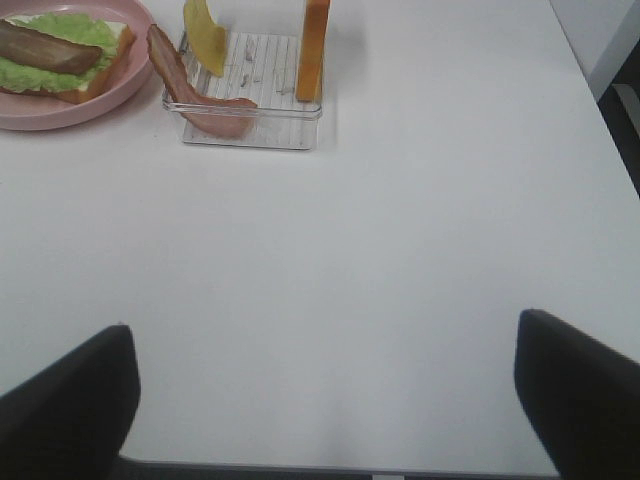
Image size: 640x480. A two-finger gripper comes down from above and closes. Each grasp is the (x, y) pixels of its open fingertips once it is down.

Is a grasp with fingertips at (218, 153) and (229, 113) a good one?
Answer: Yes

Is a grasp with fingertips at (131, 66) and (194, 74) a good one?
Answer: Yes

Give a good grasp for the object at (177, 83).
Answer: [[123, 71], [202, 72]]

